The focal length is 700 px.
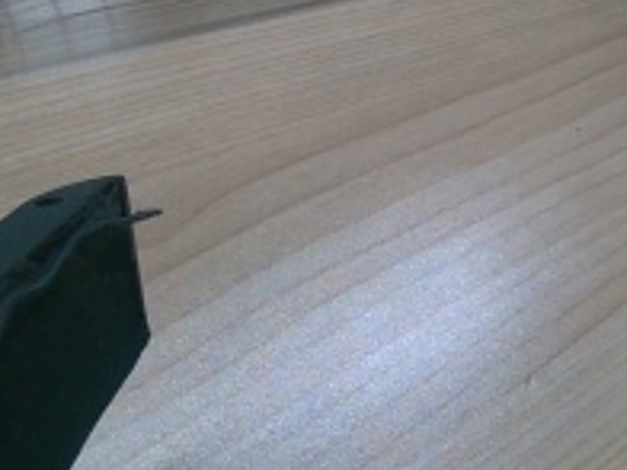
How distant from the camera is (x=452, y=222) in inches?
6.84

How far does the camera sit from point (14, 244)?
0.271 feet

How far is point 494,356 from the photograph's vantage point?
153 millimetres

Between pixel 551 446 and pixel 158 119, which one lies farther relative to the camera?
pixel 158 119

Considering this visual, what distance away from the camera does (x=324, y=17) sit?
0.21m

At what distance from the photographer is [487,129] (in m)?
0.19

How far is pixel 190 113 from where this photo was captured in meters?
0.19

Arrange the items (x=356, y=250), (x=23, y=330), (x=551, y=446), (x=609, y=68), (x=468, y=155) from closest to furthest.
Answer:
(x=23, y=330)
(x=551, y=446)
(x=356, y=250)
(x=468, y=155)
(x=609, y=68)

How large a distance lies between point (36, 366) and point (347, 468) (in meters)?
0.08

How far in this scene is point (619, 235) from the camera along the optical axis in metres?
0.18

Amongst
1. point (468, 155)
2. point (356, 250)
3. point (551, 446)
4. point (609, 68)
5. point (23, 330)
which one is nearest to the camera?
point (23, 330)

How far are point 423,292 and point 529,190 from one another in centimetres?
4.6

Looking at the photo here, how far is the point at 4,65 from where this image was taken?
0.19 metres

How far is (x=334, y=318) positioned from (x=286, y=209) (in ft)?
0.10

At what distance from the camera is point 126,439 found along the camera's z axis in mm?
137

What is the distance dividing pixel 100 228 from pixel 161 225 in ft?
0.24

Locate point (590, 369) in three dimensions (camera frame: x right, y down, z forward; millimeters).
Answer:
(64, 31, 154)

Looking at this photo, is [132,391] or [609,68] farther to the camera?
[609,68]

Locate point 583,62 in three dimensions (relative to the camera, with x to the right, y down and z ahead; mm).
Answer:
(88, -57, 216)

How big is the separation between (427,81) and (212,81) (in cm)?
6.2

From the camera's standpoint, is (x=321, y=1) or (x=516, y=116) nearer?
(x=516, y=116)

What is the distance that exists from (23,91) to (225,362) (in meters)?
0.09

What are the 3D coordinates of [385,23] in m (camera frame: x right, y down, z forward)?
(0.023, -0.066, 0.216)
